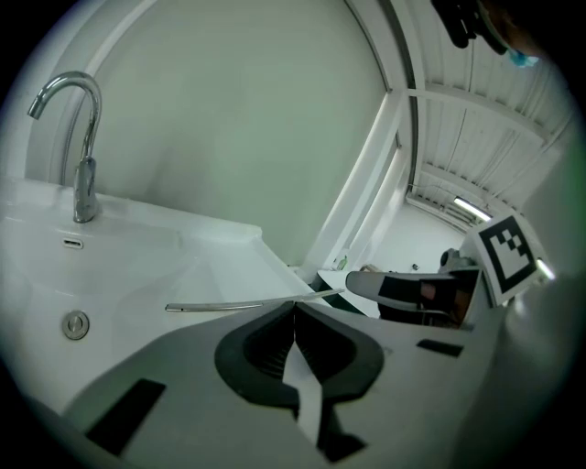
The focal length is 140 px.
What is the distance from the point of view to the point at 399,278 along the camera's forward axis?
10.4 cm

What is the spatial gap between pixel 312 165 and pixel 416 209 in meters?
4.213

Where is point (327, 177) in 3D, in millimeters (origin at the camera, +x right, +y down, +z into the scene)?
(258, -426, 976)

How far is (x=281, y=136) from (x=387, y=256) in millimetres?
4282

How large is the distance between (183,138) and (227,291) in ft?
1.756

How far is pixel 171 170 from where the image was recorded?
38.5 cm

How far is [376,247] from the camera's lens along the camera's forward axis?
285.7 centimetres

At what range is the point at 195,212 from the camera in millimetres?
519

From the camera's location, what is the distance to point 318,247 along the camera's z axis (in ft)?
4.229

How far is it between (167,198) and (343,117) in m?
1.144

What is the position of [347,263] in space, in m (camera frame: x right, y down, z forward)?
(0.845, 0.454, 2.036)

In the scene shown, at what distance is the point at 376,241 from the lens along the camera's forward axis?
2.726m

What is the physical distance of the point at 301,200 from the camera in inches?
36.19

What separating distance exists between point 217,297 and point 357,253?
84.67 inches

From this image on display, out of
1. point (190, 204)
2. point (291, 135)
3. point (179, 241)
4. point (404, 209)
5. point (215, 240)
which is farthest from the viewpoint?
point (404, 209)

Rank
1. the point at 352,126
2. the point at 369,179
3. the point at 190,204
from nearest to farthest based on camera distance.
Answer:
the point at 190,204 → the point at 352,126 → the point at 369,179

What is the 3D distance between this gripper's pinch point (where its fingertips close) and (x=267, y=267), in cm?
30.2

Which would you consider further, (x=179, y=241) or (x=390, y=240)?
(x=390, y=240)

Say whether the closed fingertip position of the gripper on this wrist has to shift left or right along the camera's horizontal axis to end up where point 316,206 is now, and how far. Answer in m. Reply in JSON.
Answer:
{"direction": "right", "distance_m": 0.175}

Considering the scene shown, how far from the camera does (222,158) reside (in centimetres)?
49.0

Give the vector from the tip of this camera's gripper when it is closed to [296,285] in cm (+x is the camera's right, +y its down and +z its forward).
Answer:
(0.1, 8.3, 24.4)

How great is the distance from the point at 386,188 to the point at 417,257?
110.97 inches

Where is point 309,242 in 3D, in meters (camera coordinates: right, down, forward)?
(0.146, 0.074, 1.243)

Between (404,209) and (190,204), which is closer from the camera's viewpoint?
(190,204)

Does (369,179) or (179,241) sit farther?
(369,179)

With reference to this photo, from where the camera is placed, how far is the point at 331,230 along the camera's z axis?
1.228 meters

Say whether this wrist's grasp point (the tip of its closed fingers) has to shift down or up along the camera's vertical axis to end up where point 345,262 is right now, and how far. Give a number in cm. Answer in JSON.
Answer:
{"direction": "down", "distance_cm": 34.5}
